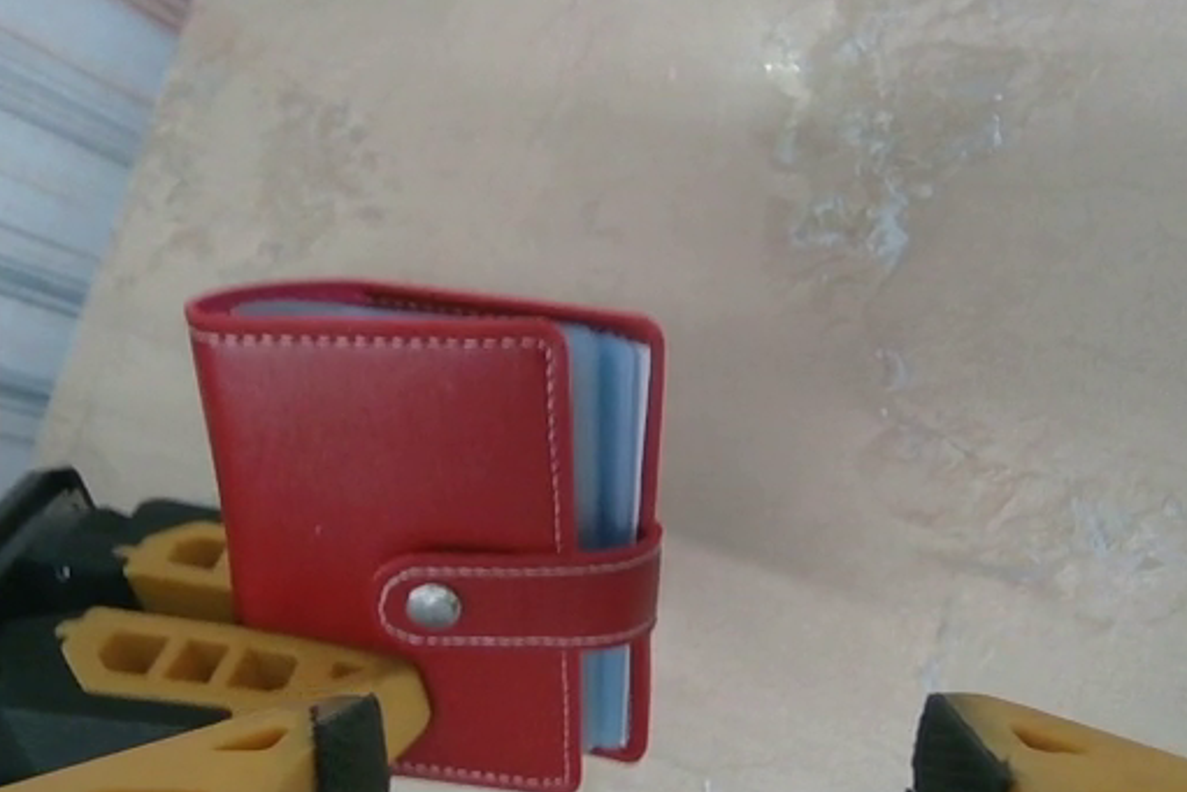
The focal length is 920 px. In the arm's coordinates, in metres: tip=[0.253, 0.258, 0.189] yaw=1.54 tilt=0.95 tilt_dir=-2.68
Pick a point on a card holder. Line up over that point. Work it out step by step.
Card holder: at (393, 530)
Spot straight below the gripper: (1029, 728)
Offset right in the picture ~ -0.071 m
Offset up in the picture ~ 0.034 m
Picture right, in the arm's axes = (cos(yaw), sin(yaw)) = (cos(1.54), sin(1.54)) = (0.031, 1.000)
Picture up, in the arm's axes = (-sin(yaw), cos(yaw)) = (-1.000, 0.031)
Move = offset right * picture right + offset up * picture up = -0.071 * (0.031, 1.000) + 0.034 * (-1.000, 0.031) = (-0.036, -0.070) m
New position = tip + move = (0.253, 0.258) + (-0.036, -0.070) = (0.217, 0.188) m
Distance to move = sqrt((-0.036)**2 + (-0.070)**2) = 0.079 m
Lined up to begin with (within 0.02 m)? 0.079 >= 0.02, so no
